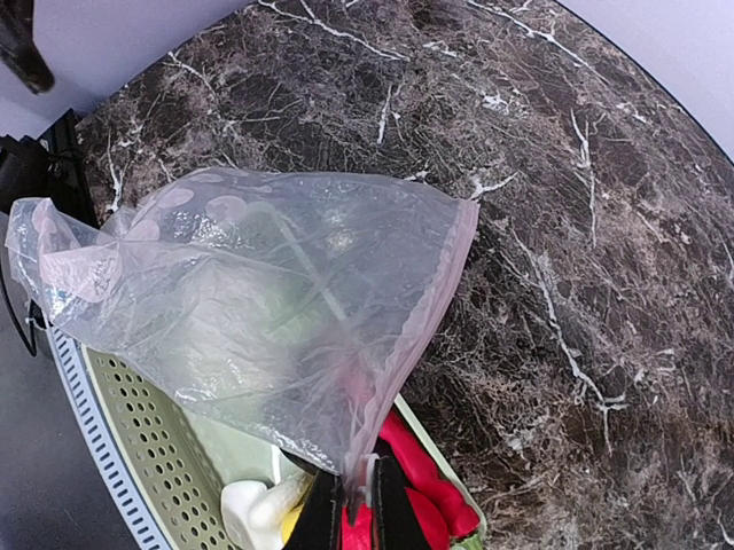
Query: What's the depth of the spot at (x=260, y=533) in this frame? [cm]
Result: Approximately 26.9 centimeters.
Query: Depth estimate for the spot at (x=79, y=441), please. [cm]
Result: Approximately 33.5 centimeters.
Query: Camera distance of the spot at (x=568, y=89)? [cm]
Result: 38.7 centimeters from the camera.
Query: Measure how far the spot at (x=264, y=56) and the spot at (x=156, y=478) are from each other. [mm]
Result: Approximately 492 millimeters.
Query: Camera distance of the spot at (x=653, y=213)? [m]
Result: Its depth is about 0.333 meters.
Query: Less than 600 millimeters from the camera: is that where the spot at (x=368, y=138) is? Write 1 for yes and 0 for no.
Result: 1
